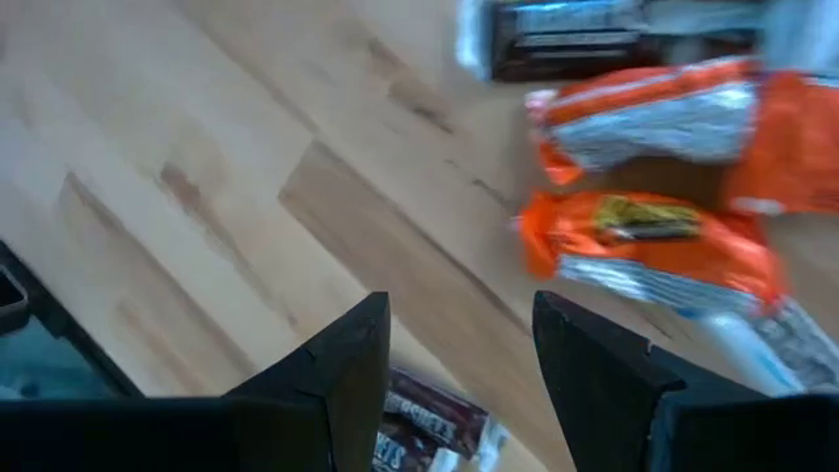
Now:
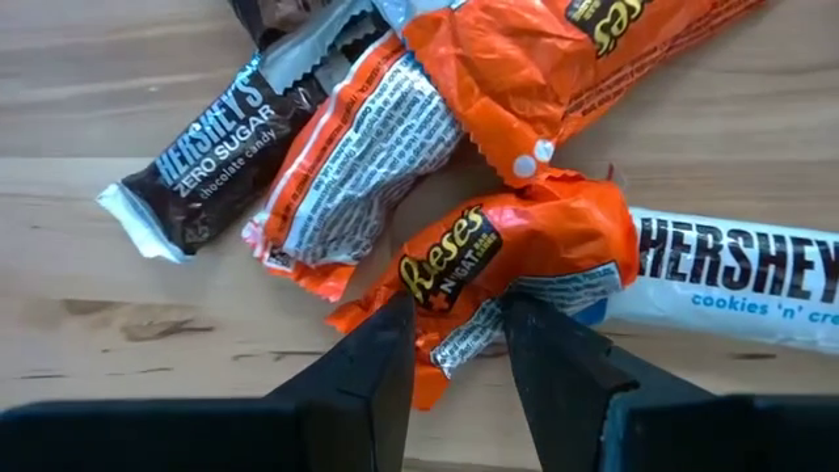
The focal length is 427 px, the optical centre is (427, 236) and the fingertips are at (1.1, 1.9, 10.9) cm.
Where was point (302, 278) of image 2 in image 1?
[542, 152]
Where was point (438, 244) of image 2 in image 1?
[655, 205]
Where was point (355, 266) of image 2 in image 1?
[582, 172]
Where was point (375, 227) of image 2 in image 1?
[619, 161]
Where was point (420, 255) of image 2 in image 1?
[637, 202]
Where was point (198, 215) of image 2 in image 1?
[518, 63]
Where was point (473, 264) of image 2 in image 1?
[663, 235]
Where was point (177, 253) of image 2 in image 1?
[483, 75]
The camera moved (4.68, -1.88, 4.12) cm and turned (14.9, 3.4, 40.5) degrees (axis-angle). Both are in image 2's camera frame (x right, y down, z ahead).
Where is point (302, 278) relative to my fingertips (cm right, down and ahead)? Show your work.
Same point in image 1: (542, 152)
Lens distortion: small
Corrected for the turn = (542, 152) rotated by (-14.9, -3.4, -40.5) degrees = (472, 212)
Shift in x = 472 - 302 = 170 px
Pixels from centre = 472 - 427 = 45 px
Depth = (focal length * move right - pixels from centre * move ahead) / shift = (427 * 4.68 - 45 * 4.12) / 170 = (1998.36 - 185.4) / 170 = 1812.96 / 170 = 10.7 cm
Right of the camera = (x - centre x) * depth / focal length = (302 - 427) * 10.7 / 427 = -3.1 cm
Down from the camera = (y - centre y) * depth / focal length = (278 - 236) * 10.7 / 427 = 1.1 cm
From the fingertips = (right, down, depth) - fingertips = (-3.1, 1.1, 10.7) - (1.1, 1.9, 10.9) = (-4.2, -0.8, -0.2) cm
If I closed now, would that point be between the fingertips? maybe
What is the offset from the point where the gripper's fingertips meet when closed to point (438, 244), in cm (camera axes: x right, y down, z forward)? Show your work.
Same point in image 1: (655, 205)
Lens distortion: small
Corrected for the turn = (655, 205) rotated by (-14.9, -3.4, -40.5) degrees = (586, 181)
Shift in x = 586 - 438 = 148 px
Pixels from centre = 586 - 427 = 159 px
Depth = (focal length * move right - pixels from centre * move ahead) / shift = (427 * 4.68 - 159 * 4.12) / 148 = (1998.36 - 655.08) / 148 = 1343.28 / 148 = 9.1 cm
Right of the camera = (x - centre x) * depth / focal length = (438 - 427) * 9.1 / 427 = 0.2 cm
Down from the camera = (y - centre y) * depth / focal length = (244 - 236) * 9.1 / 427 = 0.2 cm
From the fingertips = (right, down, depth) - fingertips = (0.2, 0.2, 9.1) - (1.1, 1.9, 10.9) = (-0.9, -1.7, -1.8) cm
If I closed now, would that point be between the fingertips? no
